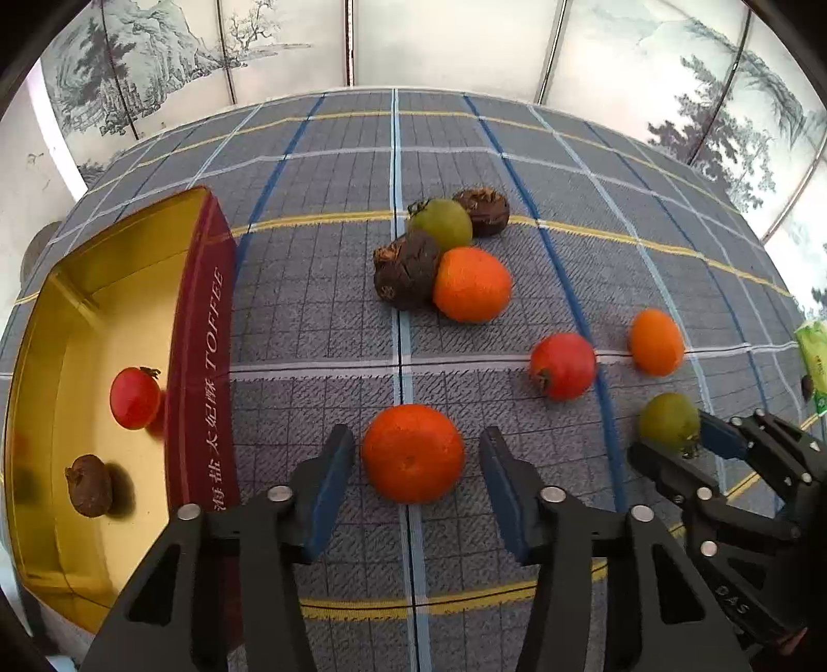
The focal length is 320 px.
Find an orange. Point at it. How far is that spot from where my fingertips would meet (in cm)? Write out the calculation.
Where the fingertips would meet: at (414, 432), depth ~ 13.1 cm
Orange: at (412, 453), depth ~ 10.3 cm
Forward = object depth - fingertip depth = 10.3 - 13.1 = -2.8 cm
Right of the fingertips ~ -0.1 cm
Down from the fingertips ~ 0.0 cm
Straight-line distance = sqrt(forward**2 + right**2 + down**2) = sqrt((-2.8)**2 + (-0.1)**2 + 0.0**2) = 2.8 cm
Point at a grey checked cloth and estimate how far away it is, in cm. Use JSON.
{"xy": [321, 289], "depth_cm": 16.8}
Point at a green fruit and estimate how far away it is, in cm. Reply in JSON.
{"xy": [442, 223], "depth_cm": 15.6}
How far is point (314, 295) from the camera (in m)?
0.165
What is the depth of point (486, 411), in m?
0.140
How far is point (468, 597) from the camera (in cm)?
10.1
